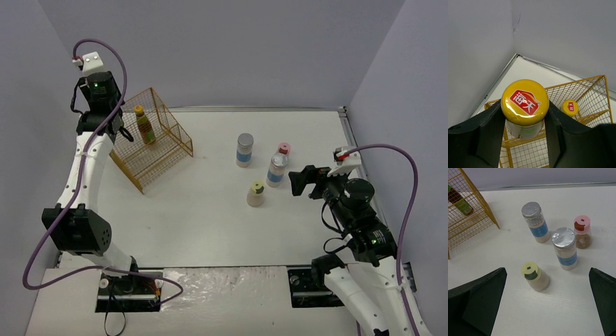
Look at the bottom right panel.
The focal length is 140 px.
Seen from the wrist camera, the green-capped bottle @ [535, 276] is offset from the fingertips by 31 millimetres to the left.
To line up with the pink-capped bottle @ [582, 232], the gripper must shift right.
The pink-capped bottle @ [582, 232] lies ahead of the gripper tips, along the gripper axis, by 222 millimetres.
